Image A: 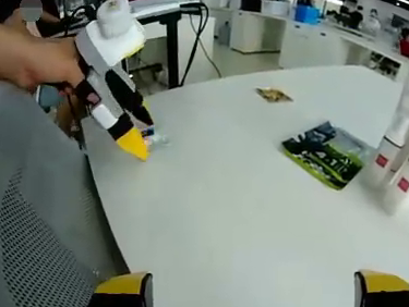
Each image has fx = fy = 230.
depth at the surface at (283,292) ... 165 mm
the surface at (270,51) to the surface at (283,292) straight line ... 4247 mm
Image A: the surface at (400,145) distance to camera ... 198 mm
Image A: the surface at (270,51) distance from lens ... 3767 mm
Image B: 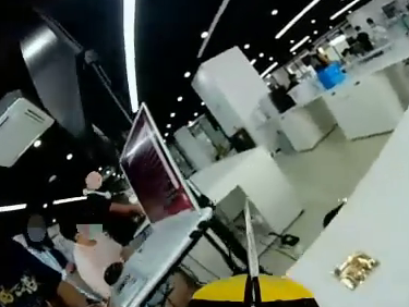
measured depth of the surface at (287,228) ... 1944 mm
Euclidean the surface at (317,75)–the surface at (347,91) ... 530 mm
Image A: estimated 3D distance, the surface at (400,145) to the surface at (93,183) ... 394 mm
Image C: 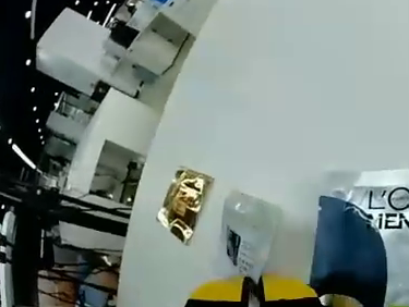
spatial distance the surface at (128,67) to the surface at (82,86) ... 1136 mm
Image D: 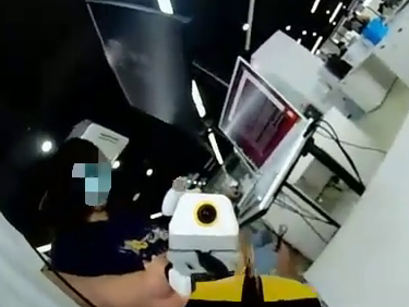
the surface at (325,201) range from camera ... 2365 mm
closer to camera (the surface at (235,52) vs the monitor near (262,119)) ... the monitor near (262,119)
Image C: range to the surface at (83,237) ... 1386 mm
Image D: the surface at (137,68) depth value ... 694 mm
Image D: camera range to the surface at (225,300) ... 80 mm
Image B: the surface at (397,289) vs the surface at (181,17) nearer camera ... the surface at (397,289)
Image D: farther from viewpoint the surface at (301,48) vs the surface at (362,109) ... the surface at (301,48)
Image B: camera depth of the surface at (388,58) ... 1908 mm
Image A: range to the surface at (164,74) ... 2098 mm
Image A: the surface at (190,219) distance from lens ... 234 mm
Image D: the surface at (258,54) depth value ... 4506 mm
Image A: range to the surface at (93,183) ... 290 mm
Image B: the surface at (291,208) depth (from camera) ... 1984 mm
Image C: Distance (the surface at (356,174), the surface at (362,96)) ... 51 mm
